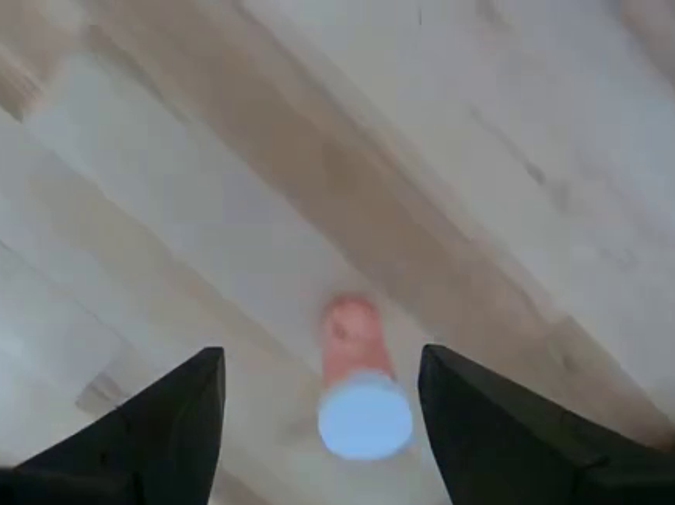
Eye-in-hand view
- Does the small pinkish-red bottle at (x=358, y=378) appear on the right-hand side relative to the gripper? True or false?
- true
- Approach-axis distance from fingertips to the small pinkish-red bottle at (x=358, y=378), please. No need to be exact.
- roughly 0.03m
